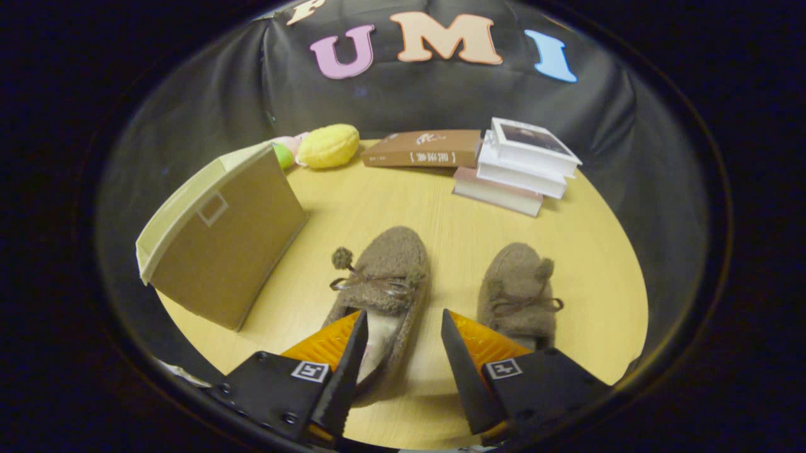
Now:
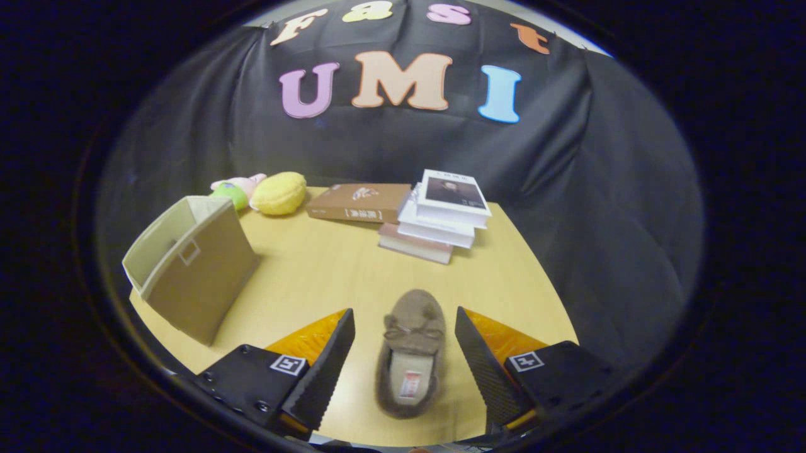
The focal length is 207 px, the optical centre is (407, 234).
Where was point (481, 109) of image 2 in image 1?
[537, 66]
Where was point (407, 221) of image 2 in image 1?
[489, 163]
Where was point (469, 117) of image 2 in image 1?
[526, 72]
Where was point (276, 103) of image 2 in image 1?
[312, 69]
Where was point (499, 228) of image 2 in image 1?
[578, 185]
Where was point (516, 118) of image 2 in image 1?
[574, 79]
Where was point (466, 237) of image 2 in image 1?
[558, 185]
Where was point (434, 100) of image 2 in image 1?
[486, 54]
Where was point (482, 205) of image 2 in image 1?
[567, 152]
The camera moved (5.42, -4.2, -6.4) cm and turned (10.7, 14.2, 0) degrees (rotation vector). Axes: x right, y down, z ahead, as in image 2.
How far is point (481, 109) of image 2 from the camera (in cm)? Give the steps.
Match in image 1: (537, 66)
Lens distortion: too large to triangulate
Depth ~ 60.3 cm
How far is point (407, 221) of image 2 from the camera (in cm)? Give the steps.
Match in image 1: (489, 163)
Lens distortion: too large to triangulate
Depth ~ 43.0 cm
